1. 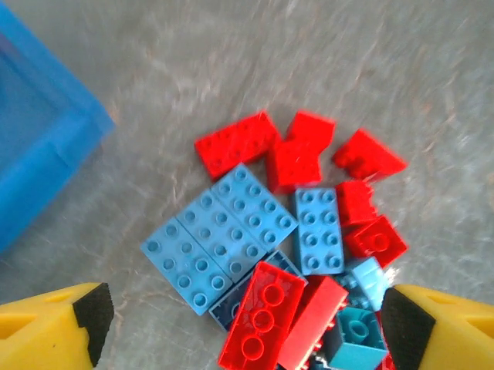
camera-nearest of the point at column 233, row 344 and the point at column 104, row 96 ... the point at column 233, row 344
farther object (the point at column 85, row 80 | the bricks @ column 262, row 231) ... the point at column 85, row 80
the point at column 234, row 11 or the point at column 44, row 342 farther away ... the point at column 234, row 11
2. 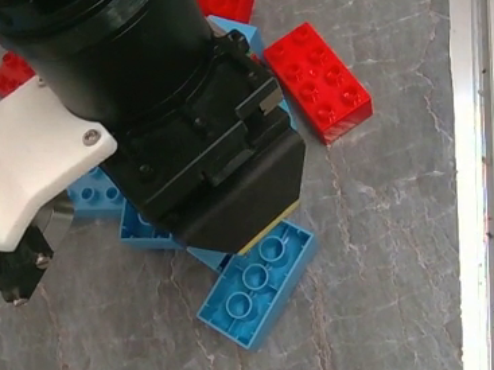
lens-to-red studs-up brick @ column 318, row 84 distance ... 0.29 m
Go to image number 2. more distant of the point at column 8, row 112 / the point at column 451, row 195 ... the point at column 451, row 195
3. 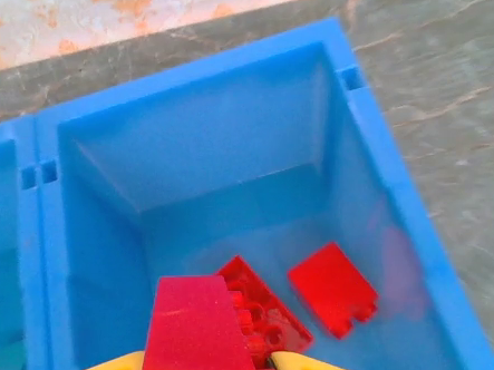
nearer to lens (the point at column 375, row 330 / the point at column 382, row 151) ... the point at column 382, row 151
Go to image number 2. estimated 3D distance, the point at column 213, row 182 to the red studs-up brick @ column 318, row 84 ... 0.14 m
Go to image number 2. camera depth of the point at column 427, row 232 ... 0.27 m
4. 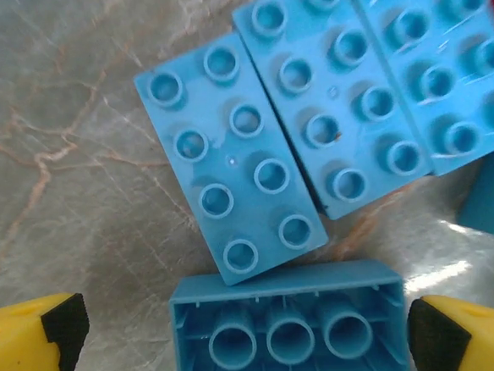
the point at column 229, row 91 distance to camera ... 0.09 m
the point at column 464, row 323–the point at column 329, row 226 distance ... 0.05 m
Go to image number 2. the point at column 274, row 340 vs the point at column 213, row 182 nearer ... the point at column 213, row 182
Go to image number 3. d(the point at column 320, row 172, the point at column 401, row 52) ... 0.12 m
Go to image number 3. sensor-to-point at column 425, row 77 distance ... 0.33 m
